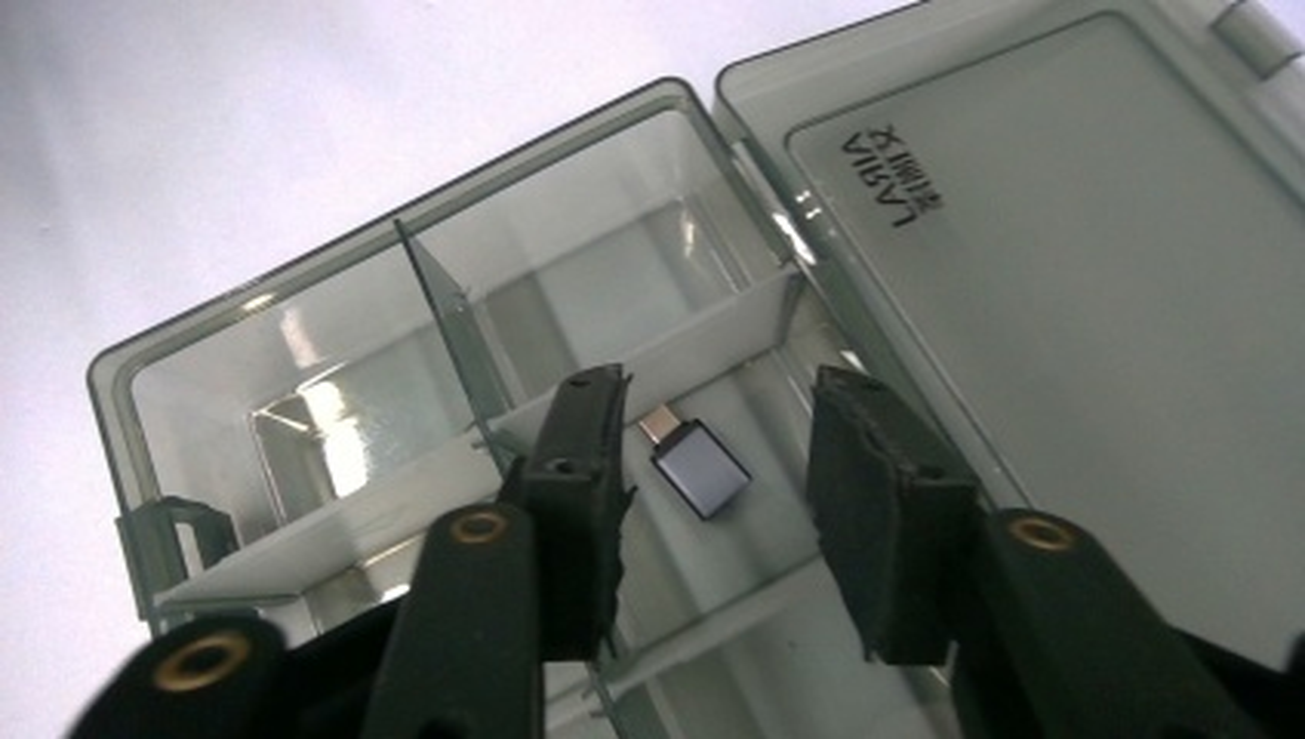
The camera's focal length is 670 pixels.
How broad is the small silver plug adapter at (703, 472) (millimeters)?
around 15 mm
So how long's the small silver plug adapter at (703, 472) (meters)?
around 0.026 m
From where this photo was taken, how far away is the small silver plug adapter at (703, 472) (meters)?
around 0.146 m
